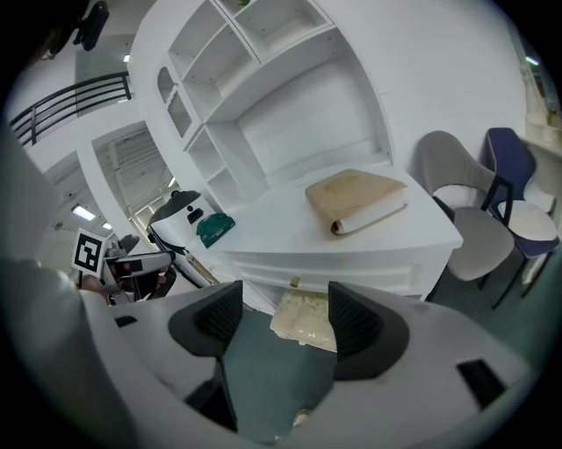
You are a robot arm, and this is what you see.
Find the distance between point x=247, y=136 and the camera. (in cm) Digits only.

77.0

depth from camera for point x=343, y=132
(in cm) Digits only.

55.3

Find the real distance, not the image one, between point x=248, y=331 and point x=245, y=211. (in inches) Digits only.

36.9

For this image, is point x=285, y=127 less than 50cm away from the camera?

no

